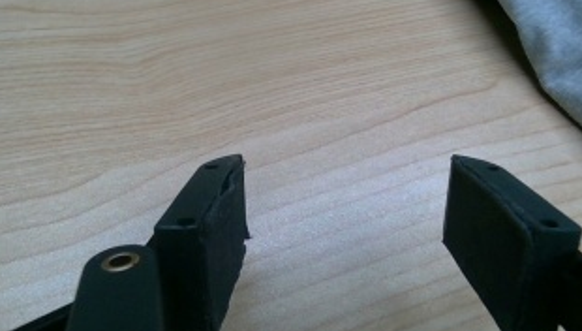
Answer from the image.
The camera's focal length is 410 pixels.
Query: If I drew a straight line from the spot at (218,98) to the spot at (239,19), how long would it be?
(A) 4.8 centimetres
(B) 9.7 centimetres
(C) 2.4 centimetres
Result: A
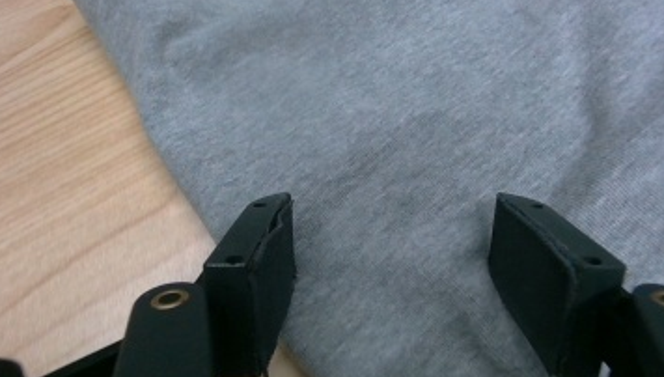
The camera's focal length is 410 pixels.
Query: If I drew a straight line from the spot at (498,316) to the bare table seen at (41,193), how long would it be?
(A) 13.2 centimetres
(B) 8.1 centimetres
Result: A
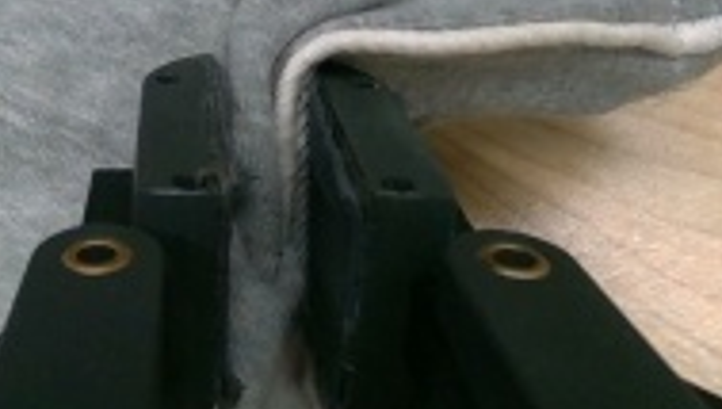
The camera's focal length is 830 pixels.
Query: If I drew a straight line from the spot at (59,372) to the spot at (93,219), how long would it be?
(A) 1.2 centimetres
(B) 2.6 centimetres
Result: B
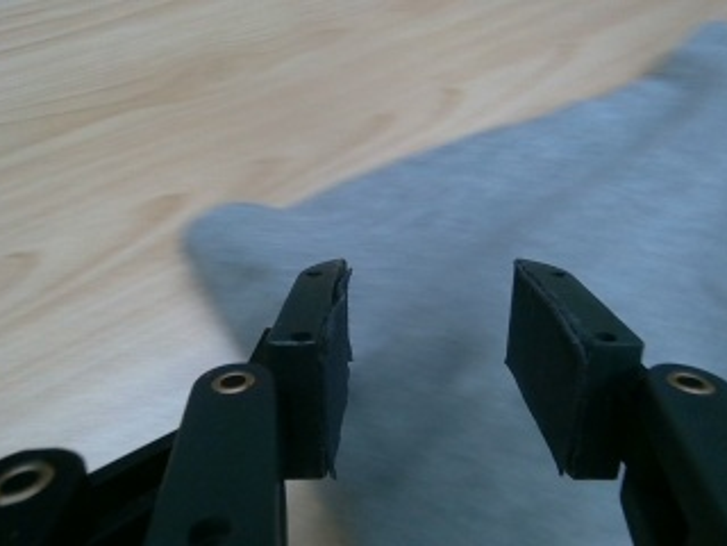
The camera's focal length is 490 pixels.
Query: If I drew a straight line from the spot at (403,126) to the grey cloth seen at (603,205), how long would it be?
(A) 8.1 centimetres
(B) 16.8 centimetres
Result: A
